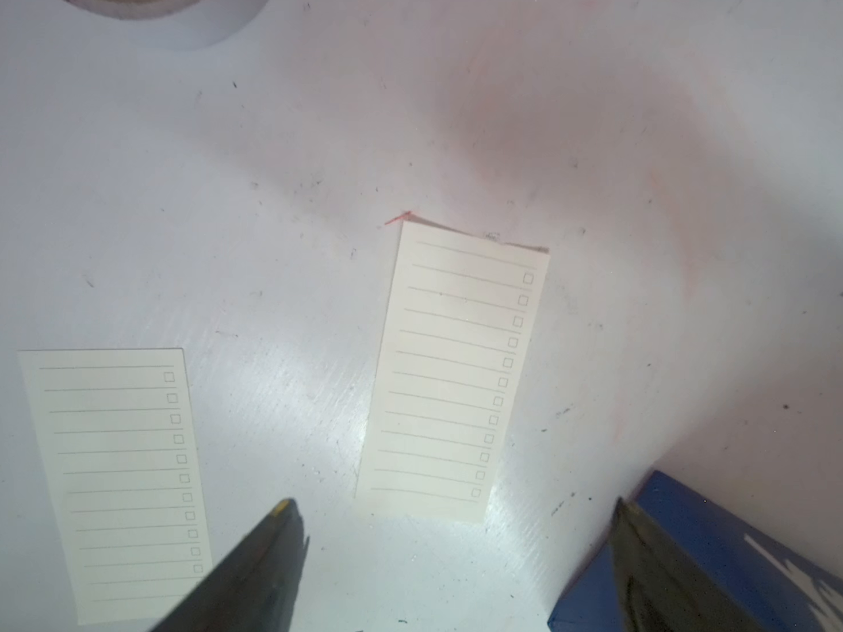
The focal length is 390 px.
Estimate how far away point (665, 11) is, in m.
0.168
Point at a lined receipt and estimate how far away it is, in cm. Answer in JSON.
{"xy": [110, 399], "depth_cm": 18.1}
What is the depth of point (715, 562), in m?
0.168
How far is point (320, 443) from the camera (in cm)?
19.4
